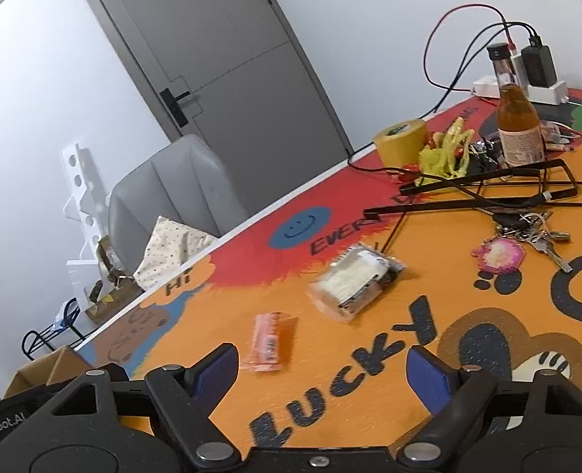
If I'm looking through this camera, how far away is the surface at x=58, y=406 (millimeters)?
Depth: 67 mm.
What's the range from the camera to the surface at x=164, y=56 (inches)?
65.9 in or so.
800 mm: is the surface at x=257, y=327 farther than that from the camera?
No
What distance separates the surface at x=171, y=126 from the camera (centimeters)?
Its depth is about 182.5 cm.
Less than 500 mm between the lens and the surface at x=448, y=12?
No
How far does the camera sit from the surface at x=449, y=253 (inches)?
It's roughly 11.9 in from the lens.
